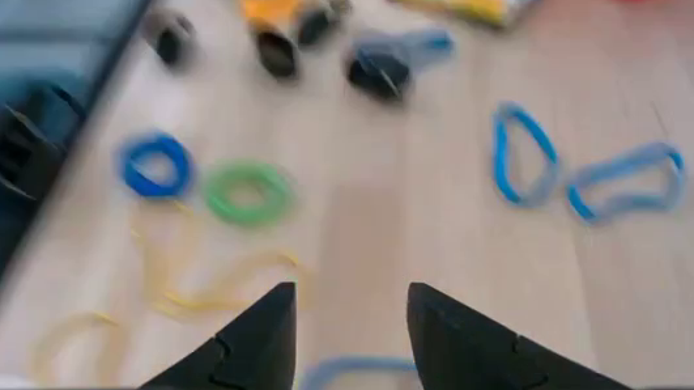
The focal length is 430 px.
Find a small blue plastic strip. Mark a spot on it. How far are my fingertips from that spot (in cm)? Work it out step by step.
Where the fingertips would meet: at (357, 303), depth ≈ 10.9 cm
Small blue plastic strip: at (651, 153), depth ≈ 25.6 cm
Forward = object depth - fingertip depth = 25.6 - 10.9 = 14.7 cm
Right of the fingertips ≈ 19.3 cm
Down from the fingertips ≈ -6.5 cm
Total distance = √(forward² + right² + down²) = √(14.7² + 19.3² + (-6.5)²) = 25.1 cm
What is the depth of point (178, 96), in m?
0.33
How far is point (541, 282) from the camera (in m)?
0.22
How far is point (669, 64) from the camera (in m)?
0.29
